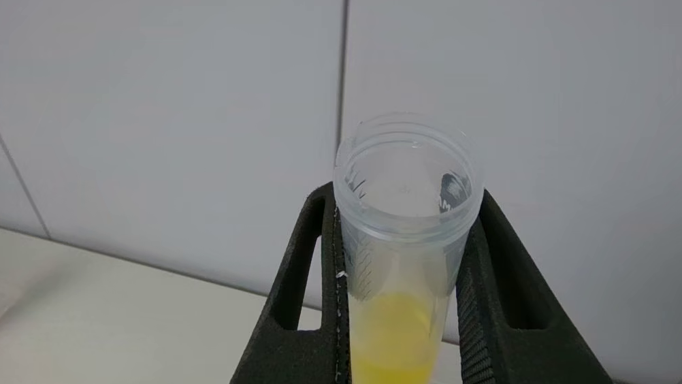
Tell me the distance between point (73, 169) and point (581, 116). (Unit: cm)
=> 52.2cm
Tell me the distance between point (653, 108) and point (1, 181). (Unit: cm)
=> 69.4cm
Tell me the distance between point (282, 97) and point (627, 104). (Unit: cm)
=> 27.0cm
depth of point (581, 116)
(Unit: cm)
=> 33.0cm
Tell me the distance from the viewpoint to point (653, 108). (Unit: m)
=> 0.313m
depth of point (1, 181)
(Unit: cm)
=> 56.4cm
